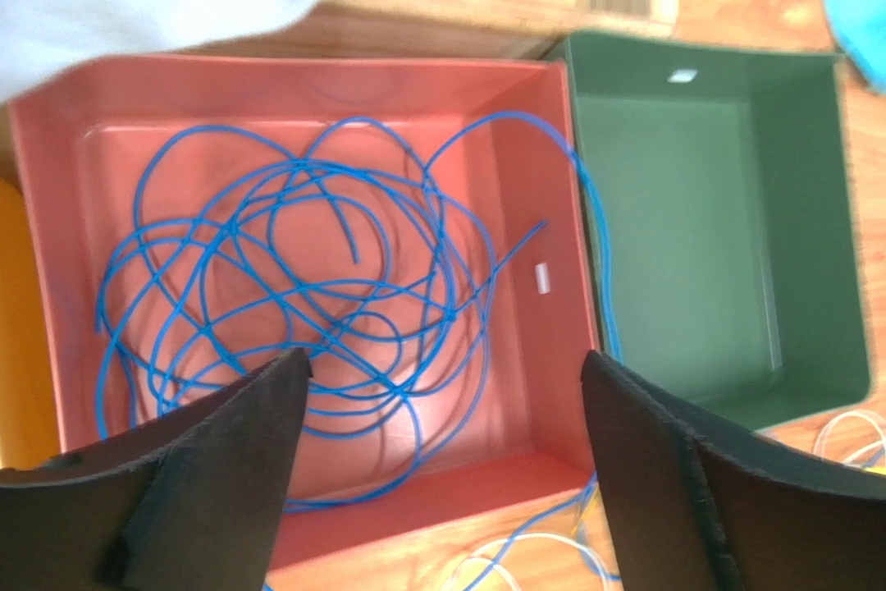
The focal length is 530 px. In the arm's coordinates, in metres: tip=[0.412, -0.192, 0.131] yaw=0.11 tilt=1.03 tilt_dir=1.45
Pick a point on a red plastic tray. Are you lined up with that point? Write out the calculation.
Red plastic tray: pixel (66, 274)
Going straight down, the gripper lands at: (363, 365)
Gap right in the image ≈ -0.115 m
Gap up in the image ≈ 0.032 m
Image right, in the arm's axes = (cos(yaw), sin(yaw)) = (cos(0.11), sin(0.11)) = (0.994, 0.110)
Image up, in the arm's axes = (-sin(yaw), cos(yaw)) = (-0.110, 0.994)
Move = gap right * image right + gap up * image up = -0.115 * (0.994, 0.110) + 0.032 * (-0.110, 0.994) = (-0.118, 0.019) m
Goal = tip + move = (0.412, -0.192) + (-0.118, 0.019) = (0.294, -0.173) m
Length of the move = sqrt((-0.118)^2 + 0.019^2) = 0.120 m
Lined up (within 0.02 m)? 0.120 >= 0.02, so no
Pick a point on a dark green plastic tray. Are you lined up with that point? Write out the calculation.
Dark green plastic tray: pixel (704, 222)
Going straight down, the gripper lands at: (363, 365)
Gap right in the image ≈ 0.214 m
Gap up in the image ≈ 0.091 m
Image right, in the arm's axes = (cos(yaw), sin(yaw)) = (cos(0.11), sin(0.11)) = (0.994, 0.110)
Image up, in the arm's axes = (-sin(yaw), cos(yaw)) = (-0.110, 0.994)
Move = gap right * image right + gap up * image up = 0.214 * (0.994, 0.110) + 0.091 * (-0.110, 0.994) = (0.203, 0.114) m
Goal = tip + move = (0.412, -0.192) + (0.203, 0.114) = (0.615, -0.078) m
Length of the move = sqrt(0.203^2 + 0.114^2) = 0.233 m
Lined up (within 0.02 m)? 0.233 >= 0.02, so no
